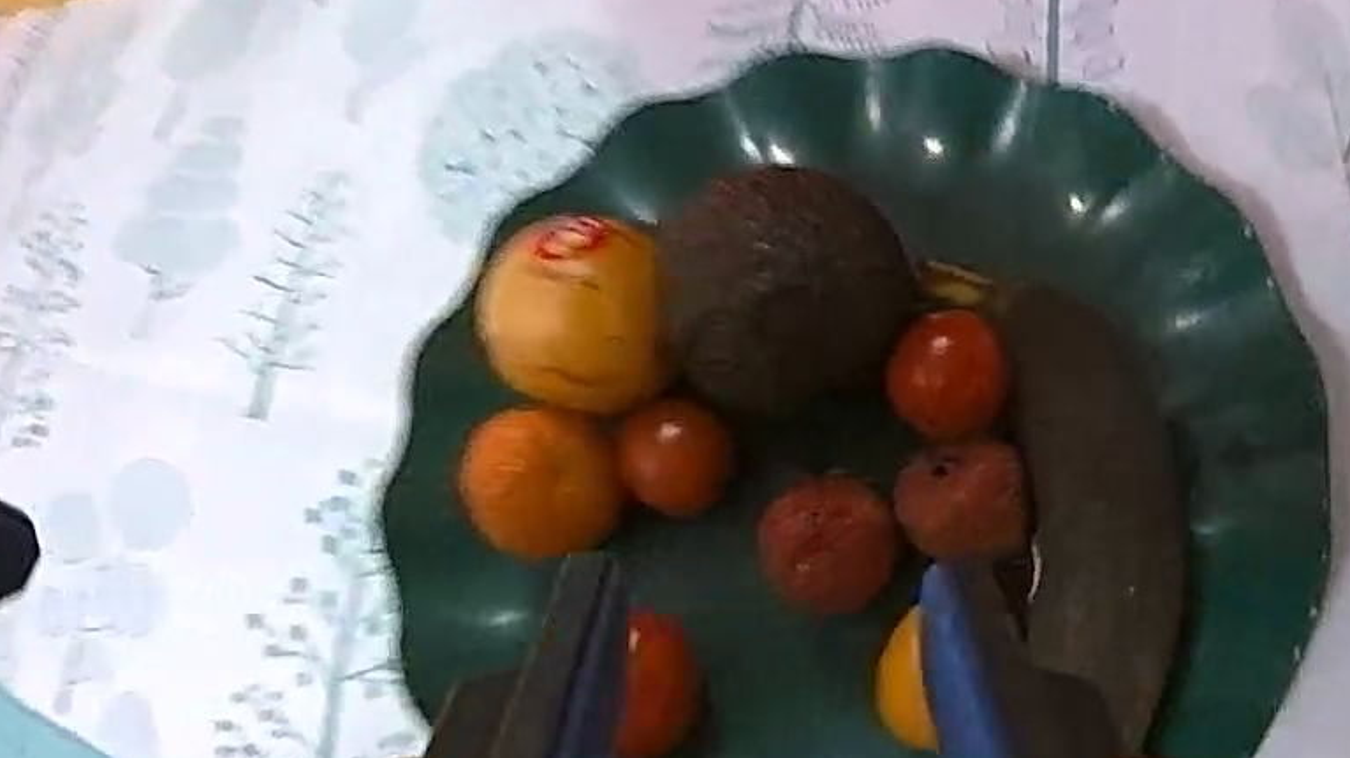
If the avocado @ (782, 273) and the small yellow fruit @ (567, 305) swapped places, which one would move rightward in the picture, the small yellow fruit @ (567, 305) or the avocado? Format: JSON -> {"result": "the small yellow fruit"}
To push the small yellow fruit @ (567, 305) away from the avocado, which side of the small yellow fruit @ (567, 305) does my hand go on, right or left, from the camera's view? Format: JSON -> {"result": "right"}
